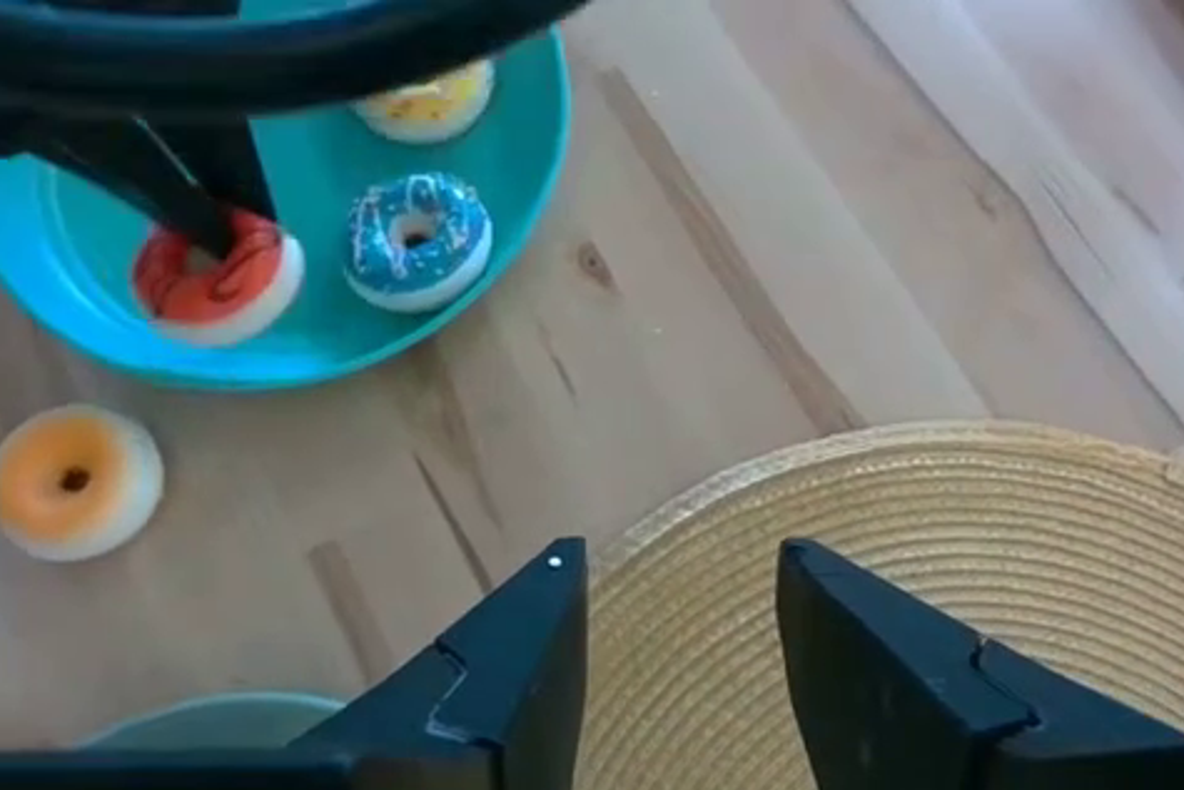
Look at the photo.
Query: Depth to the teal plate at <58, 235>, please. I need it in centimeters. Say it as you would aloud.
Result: twenty-seven centimetres
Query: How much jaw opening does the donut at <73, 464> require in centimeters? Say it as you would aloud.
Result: five centimetres
